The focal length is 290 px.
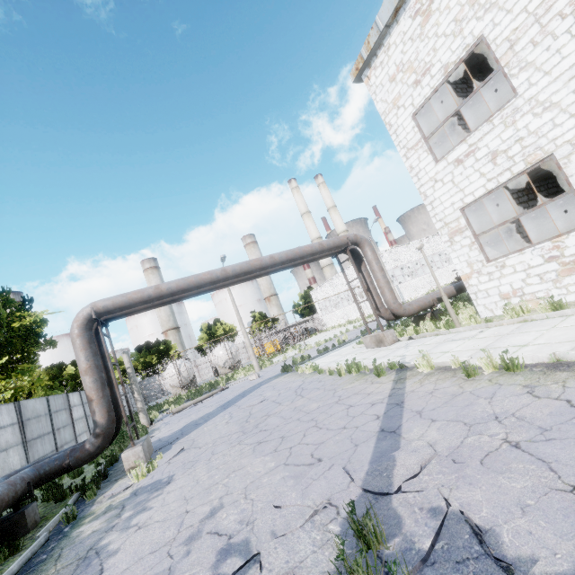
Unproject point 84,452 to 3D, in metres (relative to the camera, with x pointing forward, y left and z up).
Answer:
(8.19, 5.80, -4.70)

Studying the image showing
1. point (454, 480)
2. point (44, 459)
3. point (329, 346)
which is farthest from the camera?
point (329, 346)

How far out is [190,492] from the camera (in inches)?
211

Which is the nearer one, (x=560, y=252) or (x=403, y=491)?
(x=403, y=491)

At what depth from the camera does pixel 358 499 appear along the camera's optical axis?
335cm

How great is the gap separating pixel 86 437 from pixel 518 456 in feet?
81.5

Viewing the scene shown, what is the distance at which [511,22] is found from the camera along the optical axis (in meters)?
7.56

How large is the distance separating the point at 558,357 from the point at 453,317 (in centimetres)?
566

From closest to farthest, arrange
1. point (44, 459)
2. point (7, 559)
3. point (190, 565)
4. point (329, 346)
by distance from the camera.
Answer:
point (190, 565)
point (7, 559)
point (44, 459)
point (329, 346)

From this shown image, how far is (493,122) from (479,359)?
723 centimetres

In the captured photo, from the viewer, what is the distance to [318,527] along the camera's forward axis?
3100mm

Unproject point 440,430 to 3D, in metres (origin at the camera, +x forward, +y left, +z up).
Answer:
(4.11, -2.19, -2.05)

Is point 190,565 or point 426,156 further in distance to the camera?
point 426,156

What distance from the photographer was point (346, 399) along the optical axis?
23.9 ft

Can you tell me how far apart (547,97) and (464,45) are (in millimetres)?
3046

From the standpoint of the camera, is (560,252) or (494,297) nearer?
(560,252)

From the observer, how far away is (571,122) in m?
7.11

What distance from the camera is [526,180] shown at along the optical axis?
12273 mm

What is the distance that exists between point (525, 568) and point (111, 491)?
329 inches

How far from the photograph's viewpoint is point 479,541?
2.28 metres

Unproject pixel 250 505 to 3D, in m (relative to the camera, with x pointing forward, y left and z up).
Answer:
(4.12, 0.53, -3.13)

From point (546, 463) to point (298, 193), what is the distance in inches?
2500

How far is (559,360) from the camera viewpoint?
4.80m
